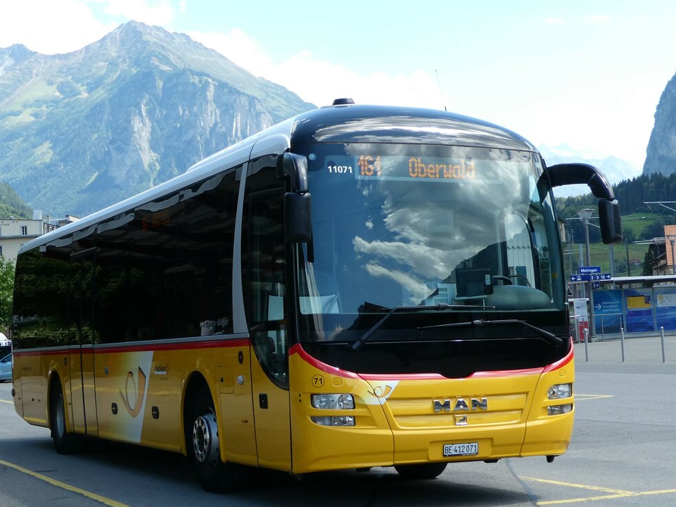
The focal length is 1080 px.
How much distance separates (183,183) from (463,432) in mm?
4203

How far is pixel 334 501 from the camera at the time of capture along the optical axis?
8956 mm

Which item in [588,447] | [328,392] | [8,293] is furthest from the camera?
[8,293]

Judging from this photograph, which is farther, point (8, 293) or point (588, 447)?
point (8, 293)

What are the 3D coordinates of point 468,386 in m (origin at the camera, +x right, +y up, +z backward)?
(0.99, -1.01, -8.17)

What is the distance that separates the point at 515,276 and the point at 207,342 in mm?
2877

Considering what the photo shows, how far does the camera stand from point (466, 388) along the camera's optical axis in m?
8.16

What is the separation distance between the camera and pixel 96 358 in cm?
1332

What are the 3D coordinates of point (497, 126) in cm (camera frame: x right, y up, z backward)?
(136, 108, -915)

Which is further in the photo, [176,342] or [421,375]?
[176,342]

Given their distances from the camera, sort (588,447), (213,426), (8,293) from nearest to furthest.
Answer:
(213,426)
(588,447)
(8,293)

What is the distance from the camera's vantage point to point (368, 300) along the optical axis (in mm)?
8039

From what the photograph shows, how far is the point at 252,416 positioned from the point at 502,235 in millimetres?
2493

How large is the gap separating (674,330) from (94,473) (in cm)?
4325

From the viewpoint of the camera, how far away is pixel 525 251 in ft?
28.4

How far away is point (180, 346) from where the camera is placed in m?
10.3

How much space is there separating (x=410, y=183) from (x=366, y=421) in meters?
1.93

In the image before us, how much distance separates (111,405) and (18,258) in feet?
21.6

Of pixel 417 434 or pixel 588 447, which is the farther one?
pixel 588 447

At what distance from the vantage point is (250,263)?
29.2 ft

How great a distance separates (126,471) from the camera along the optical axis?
1246cm

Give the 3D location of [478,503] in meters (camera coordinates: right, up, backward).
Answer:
(1.12, -1.99, -8.58)

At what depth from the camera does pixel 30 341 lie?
16.9 m
